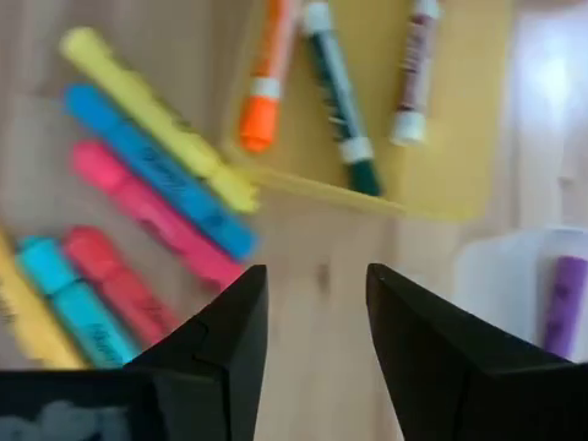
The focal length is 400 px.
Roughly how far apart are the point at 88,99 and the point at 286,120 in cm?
10.4

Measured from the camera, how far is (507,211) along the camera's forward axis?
0.913 feet

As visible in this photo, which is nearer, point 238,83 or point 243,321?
point 243,321

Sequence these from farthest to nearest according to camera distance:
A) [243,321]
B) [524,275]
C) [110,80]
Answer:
1. [524,275]
2. [110,80]
3. [243,321]

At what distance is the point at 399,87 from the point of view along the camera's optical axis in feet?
0.83

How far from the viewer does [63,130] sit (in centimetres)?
20.2

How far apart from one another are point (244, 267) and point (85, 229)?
8.4 centimetres

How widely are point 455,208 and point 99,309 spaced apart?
219mm

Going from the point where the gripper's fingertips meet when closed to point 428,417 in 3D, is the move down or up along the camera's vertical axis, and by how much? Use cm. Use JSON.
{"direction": "down", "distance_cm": 1.8}

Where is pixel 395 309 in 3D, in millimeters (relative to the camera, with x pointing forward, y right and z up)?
(86, 22, -19)

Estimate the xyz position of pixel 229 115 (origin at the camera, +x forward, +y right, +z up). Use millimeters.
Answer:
(227, -37, 60)

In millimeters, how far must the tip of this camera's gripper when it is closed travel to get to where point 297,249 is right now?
125

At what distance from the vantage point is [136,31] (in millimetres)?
215

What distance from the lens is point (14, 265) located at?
18.1cm

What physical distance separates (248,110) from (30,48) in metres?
0.12

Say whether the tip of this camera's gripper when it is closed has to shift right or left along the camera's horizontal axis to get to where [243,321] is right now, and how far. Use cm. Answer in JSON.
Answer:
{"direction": "left", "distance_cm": 1.8}

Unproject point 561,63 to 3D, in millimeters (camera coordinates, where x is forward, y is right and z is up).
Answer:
(302, 202, 119)

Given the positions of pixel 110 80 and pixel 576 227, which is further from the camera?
pixel 576 227

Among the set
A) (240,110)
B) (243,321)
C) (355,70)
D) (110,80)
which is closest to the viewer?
(243,321)

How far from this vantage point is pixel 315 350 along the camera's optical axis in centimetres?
23.4

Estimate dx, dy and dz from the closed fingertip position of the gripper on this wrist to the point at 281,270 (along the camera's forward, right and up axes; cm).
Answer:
(12.1, -1.6, -1.0)

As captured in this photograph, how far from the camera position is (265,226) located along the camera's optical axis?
22.9cm

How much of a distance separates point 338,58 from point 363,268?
0.408 feet

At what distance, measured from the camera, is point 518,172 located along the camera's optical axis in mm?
284

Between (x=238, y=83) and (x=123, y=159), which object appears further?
(x=238, y=83)

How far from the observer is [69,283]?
0.615ft

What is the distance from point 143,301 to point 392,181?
0.528ft
